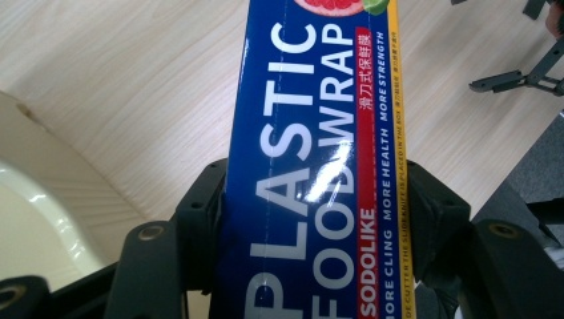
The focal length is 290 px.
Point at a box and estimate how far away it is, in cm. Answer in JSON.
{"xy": [314, 251], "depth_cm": 8.1}
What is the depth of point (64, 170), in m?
0.219
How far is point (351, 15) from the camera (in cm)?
11.1
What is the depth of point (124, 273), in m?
0.056
